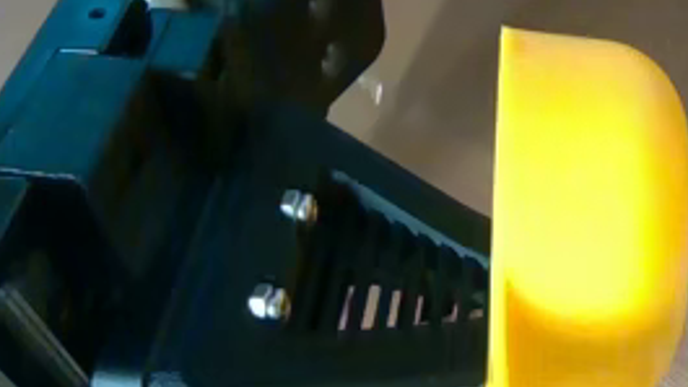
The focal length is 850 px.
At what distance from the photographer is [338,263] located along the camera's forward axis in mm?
173

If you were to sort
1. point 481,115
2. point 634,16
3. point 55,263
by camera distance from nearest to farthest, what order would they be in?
1. point 55,263
2. point 634,16
3. point 481,115

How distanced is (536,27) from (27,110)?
54.2 cm

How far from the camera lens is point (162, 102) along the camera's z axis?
0.154 meters

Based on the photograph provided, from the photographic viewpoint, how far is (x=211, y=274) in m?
0.150

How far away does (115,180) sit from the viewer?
142 millimetres

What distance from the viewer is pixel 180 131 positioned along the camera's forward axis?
0.159 meters

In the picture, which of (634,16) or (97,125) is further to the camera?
(634,16)

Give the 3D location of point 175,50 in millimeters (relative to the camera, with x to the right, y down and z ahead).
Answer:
(-28, -25, 154)

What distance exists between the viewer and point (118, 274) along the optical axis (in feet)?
0.481

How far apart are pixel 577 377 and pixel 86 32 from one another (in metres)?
0.100

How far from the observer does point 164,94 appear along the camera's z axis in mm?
154

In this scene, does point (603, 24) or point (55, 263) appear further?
point (603, 24)

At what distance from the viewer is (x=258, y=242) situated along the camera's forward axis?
0.155 m

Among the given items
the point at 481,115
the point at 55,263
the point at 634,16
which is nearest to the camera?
the point at 55,263

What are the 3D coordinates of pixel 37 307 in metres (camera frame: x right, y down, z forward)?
(-0.045, 0.017, 0.136)

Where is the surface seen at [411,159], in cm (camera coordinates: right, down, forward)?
(6.3, -3.0, 75.8)

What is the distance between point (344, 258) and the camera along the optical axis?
174 mm

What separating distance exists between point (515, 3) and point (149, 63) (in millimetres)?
589

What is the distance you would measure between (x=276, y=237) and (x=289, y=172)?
1.4 cm

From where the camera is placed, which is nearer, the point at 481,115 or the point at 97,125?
the point at 97,125

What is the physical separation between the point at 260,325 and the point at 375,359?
20 millimetres

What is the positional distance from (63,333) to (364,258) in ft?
0.192
